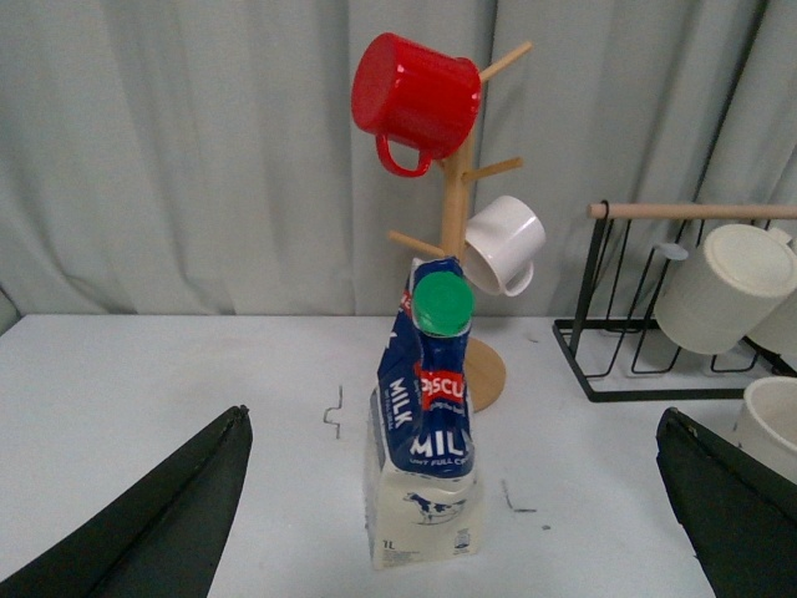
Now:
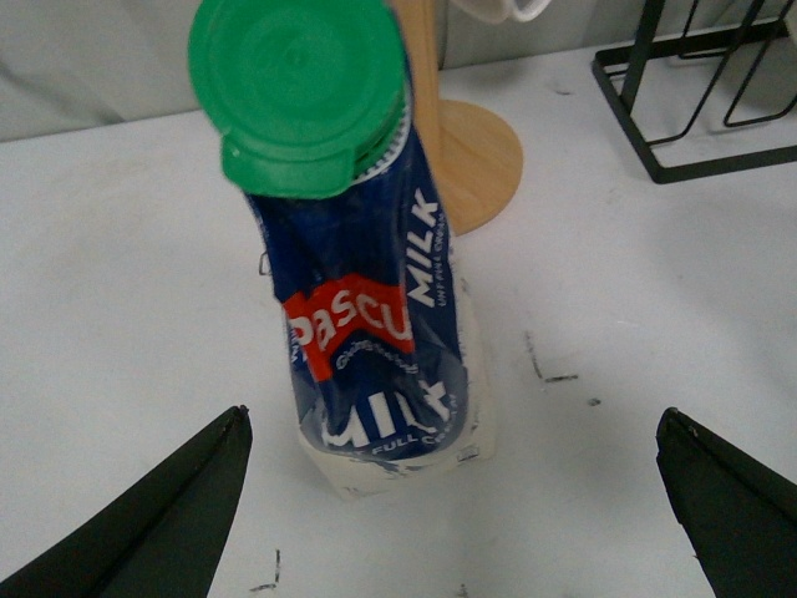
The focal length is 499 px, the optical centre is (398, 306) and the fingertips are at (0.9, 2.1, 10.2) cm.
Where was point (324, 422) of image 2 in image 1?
[416, 438]
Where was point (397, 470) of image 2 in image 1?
[428, 509]
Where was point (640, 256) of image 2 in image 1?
[579, 443]
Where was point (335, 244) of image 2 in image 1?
[441, 356]
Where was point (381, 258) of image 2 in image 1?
[456, 364]
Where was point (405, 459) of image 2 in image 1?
[442, 478]
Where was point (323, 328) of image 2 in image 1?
[429, 388]
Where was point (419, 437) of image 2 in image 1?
[453, 460]
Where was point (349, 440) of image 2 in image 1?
[424, 450]
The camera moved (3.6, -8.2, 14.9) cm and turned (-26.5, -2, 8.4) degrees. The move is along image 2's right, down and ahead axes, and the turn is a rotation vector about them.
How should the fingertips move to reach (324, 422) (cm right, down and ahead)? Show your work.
Same point in image 1: (416, 438)
Lens distortion: small
Corrected for the turn = (416, 438) rotated by (26.5, 2, -8.4) degrees = (435, 198)
Disparity in y = 198 - 422 = -224 px
Pixels from centre = 198 - 306 = -108 px
Depth = (focal length * move down - pixels from centre * move ahead) / disparity = (499 * (-8.2) - (-108) * 14.9) / (-224) = (-4091.8 - (-1609.2)) / (-224) = -2482.6 / (-224) = 11.1 cm
Right of the camera = (x - centre x) * depth / focal length = (324 - 398) * 11.1 / 499 = -1.6 cm
Down from the camera = (y - centre y) * depth / focal length = (422 - 306) * 11.1 / 499 = 2.6 cm
Offset = (right, down, depth) - fingertips = (-1.6, 2.6, 11.1) - (0.9, 2.1, 10.2) = (-2.5, 0.5, 0.9) cm
Between the fingers? maybe
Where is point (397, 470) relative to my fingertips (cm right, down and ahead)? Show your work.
Same point in image 1: (428, 509)
Lens distortion: small
Corrected for the turn = (428, 509) rotated by (26.5, 2, -8.4) degrees = (454, 262)
Disparity in y = 262 - 470 = -208 px
Pixels from centre = 262 - 306 = -44 px
Depth = (focal length * move down - pixels from centre * move ahead) / disparity = (499 * (-8.2) - (-44) * 14.9) / (-208) = (-4091.8 - (-655.6)) / (-208) = -3436.2 / (-208) = 16.5 cm
Right of the camera = (x - centre x) * depth / focal length = (397 - 398) * 16.5 / 499 = 0.0 cm
Down from the camera = (y - centre y) * depth / focal length = (470 - 306) * 16.5 / 499 = 5.4 cm
Offset = (right, down, depth) - fingertips = (0.0, 5.4, 16.5) - (0.9, 2.1, 10.2) = (-0.9, 3.3, 6.3) cm
Between the fingers? no
